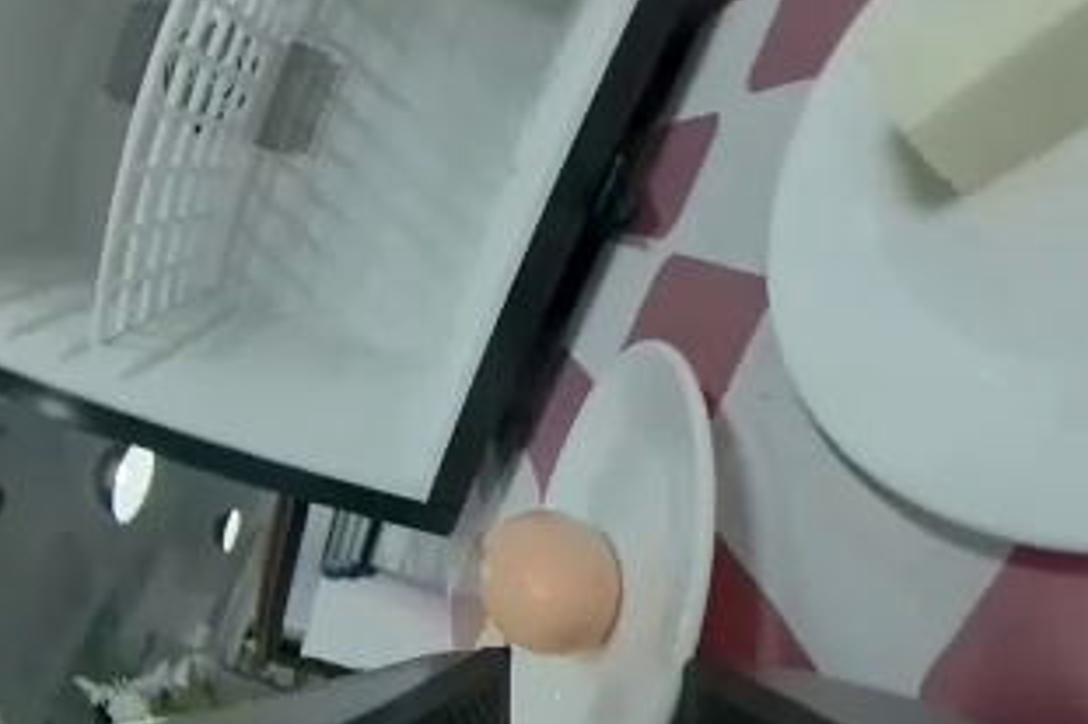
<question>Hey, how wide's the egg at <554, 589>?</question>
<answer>Around 4.1 cm</answer>
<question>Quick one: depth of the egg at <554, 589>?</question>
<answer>Around 15.0 cm</answer>
